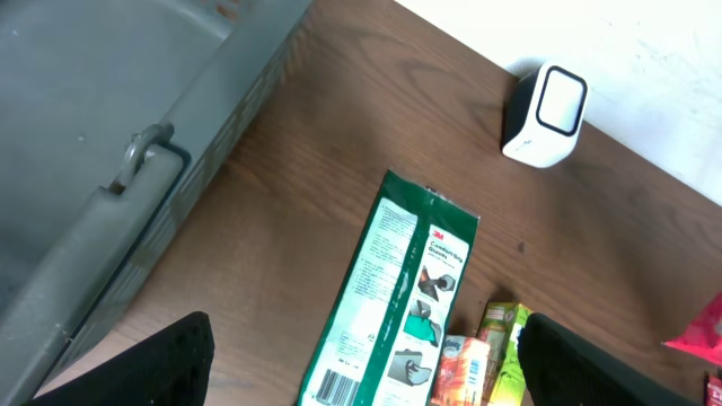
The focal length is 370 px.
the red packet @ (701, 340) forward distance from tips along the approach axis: 11.7 cm.
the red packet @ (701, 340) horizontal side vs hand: Right.
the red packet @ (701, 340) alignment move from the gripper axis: 23.8 cm right, 12.7 cm down.
